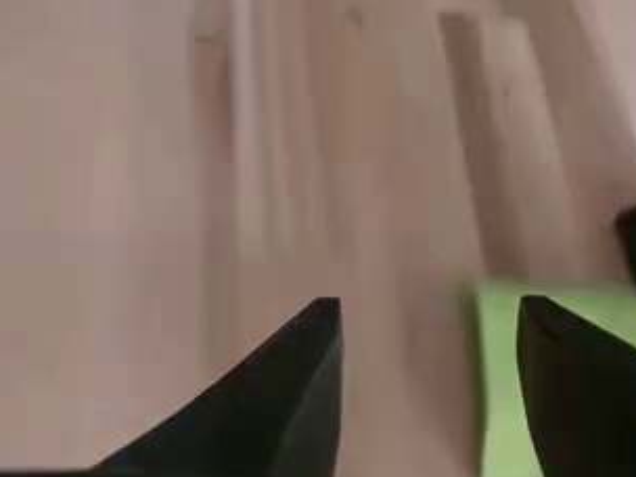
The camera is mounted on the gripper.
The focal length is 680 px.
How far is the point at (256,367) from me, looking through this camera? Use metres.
Looks like 0.081 m.
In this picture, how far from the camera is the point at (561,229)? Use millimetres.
258 mm from the camera.
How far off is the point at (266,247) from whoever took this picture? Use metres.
About 0.225 m from the camera.
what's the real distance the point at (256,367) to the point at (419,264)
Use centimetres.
They're about 16.1 cm apart.
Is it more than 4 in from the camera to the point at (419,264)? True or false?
True
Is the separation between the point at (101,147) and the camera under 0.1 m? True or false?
False
